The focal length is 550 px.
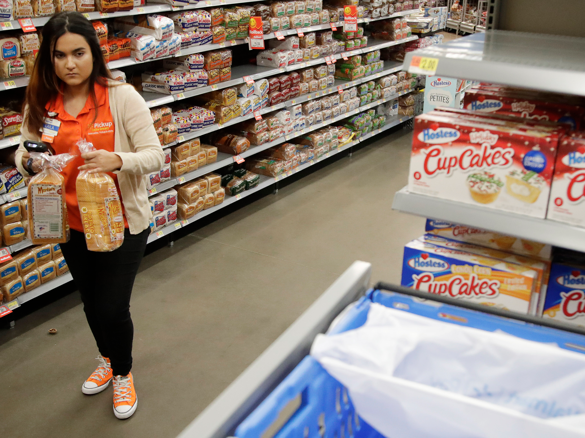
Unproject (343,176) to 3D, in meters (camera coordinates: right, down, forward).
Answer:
(0.55, -0.46, 5.96)

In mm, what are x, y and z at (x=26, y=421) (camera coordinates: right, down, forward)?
(-1261, 960, 2625)

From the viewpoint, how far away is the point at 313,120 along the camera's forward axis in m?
5.78

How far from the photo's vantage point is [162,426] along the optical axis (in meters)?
2.61

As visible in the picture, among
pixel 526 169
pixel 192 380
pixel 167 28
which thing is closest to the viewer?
pixel 526 169

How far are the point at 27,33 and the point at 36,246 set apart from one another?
1239 millimetres

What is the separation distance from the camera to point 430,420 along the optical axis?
879mm

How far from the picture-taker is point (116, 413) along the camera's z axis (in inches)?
104

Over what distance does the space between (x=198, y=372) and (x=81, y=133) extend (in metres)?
1.45

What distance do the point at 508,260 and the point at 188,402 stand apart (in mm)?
1831

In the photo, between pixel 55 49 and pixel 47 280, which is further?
pixel 47 280

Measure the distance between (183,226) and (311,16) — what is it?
2.43 meters

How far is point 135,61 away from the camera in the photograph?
142 inches

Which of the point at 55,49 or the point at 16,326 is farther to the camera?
the point at 16,326

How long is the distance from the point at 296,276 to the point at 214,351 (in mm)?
1000

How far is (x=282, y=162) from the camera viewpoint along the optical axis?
535cm

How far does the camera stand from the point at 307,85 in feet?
18.3

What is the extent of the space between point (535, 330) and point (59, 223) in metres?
1.74

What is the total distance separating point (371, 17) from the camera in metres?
6.36

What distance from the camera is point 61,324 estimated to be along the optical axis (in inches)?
131

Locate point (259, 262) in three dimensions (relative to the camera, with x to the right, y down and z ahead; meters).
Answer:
(-0.25, 0.33, 4.14)

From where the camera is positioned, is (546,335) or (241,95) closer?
(546,335)

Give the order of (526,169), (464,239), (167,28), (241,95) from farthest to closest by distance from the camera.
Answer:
(241,95), (167,28), (464,239), (526,169)
